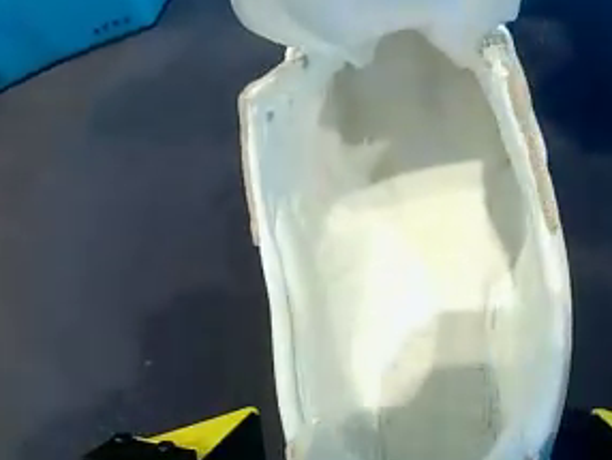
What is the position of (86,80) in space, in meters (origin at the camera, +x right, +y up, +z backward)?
(-0.220, 0.140, -0.386)

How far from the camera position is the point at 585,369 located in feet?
0.529

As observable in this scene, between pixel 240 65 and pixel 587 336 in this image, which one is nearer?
pixel 587 336

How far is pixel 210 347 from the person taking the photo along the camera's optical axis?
225mm

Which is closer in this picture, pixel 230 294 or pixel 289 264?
pixel 289 264

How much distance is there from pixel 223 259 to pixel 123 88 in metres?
0.207

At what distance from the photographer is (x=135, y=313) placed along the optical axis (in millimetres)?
250

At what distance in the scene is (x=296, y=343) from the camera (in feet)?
0.400

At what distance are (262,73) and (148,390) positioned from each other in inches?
8.32

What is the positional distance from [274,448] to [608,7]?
35.0cm

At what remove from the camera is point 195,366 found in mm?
224

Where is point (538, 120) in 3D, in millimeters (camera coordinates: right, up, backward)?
(124, 62, -219)

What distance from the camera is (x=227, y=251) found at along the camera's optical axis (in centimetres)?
24.6

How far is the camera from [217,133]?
0.287 m

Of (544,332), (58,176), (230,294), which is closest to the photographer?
(544,332)

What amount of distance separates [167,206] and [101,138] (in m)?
0.114

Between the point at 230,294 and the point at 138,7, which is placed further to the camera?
the point at 138,7

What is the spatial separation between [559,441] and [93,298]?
27.1cm

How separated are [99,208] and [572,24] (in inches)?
13.62

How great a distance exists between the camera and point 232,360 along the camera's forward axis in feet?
0.717

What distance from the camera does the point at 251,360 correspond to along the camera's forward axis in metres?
0.215

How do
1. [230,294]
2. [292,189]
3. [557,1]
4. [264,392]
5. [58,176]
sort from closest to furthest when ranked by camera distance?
1. [292,189]
2. [264,392]
3. [230,294]
4. [557,1]
5. [58,176]

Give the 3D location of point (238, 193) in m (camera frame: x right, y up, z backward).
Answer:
(-0.039, 0.021, -0.260)
